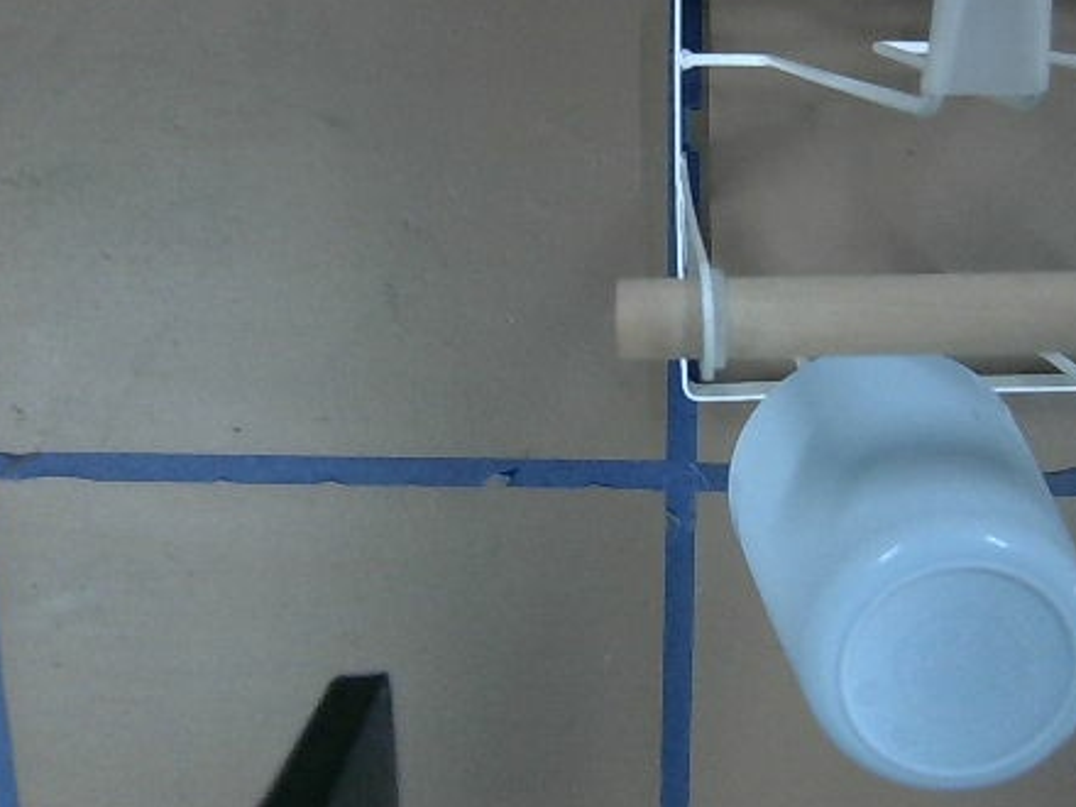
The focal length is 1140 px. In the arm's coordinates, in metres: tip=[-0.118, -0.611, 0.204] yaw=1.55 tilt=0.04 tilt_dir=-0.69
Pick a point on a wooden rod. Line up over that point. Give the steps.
Wooden rod: at (1013, 311)
Where the gripper would land: (701, 376)
Gap right in the picture ≈ 0.047 m
Gap up in the picture ≈ 0.049 m
Picture right, in the arm's axes = (cos(yaw), sin(yaw)) = (cos(1.55), sin(1.55)) = (0.021, 1.000)
Picture up, in the arm's axes = (-sin(yaw), cos(yaw)) = (-1.000, 0.021)
Move = gap right × picture right + gap up × picture up = 0.047 × (0.021, 1.000) + 0.049 × (-1.000, 0.021) = (-0.048, 0.048) m
New position = tip + move = (-0.118, -0.611) + (-0.048, 0.048) = (-0.166, -0.563) m
Distance to move = √((-0.048)² + 0.048²) = 0.068 m
Lined up already (within 0.02 m)? 0.068 ≥ 0.02, so no
